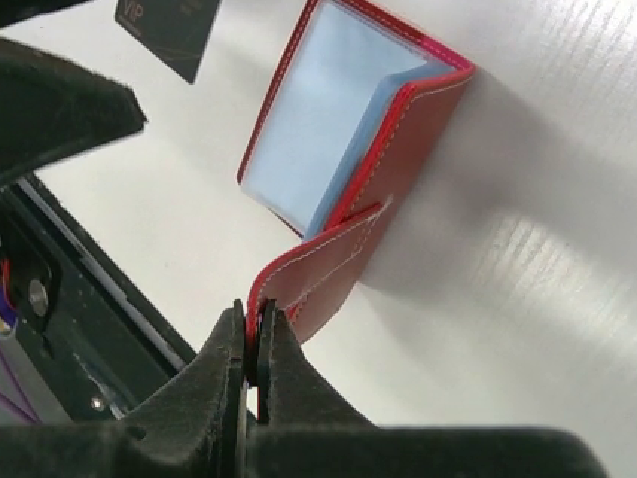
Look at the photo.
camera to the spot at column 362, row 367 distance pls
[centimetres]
26.5

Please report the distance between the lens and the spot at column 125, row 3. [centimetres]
33.8

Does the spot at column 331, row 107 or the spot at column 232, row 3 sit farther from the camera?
spot at column 232, row 3

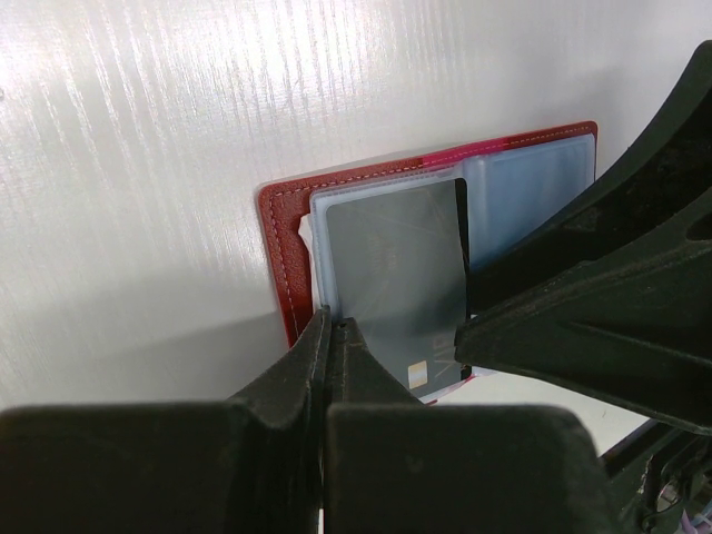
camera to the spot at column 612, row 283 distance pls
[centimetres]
12.0

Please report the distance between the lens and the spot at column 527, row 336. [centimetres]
13.8

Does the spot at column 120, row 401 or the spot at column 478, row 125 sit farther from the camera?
spot at column 478, row 125

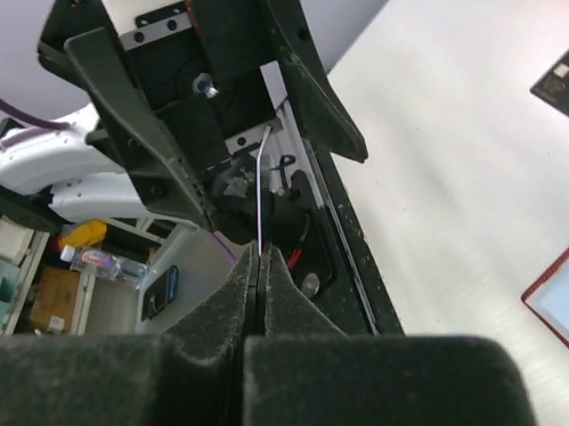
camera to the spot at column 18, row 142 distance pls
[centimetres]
46.8

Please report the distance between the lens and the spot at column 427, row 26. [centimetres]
52.1

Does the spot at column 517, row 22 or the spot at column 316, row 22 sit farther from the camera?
spot at column 316, row 22

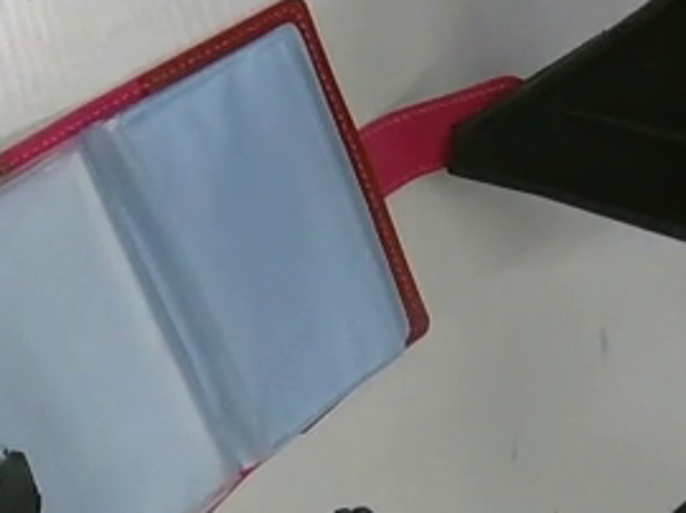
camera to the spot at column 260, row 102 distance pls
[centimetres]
25.5

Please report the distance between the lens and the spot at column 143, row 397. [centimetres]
22.8

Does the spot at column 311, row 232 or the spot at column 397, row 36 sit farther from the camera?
spot at column 397, row 36

